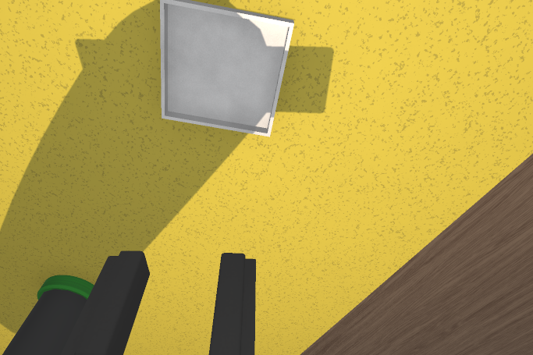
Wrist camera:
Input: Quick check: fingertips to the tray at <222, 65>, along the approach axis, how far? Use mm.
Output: 202 mm
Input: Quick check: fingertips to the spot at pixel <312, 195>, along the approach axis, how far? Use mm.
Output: 201 mm
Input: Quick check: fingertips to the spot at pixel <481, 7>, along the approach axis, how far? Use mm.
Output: 198 mm
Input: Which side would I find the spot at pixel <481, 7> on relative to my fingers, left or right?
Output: right
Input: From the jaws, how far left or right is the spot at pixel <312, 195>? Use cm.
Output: right by 8.7 cm
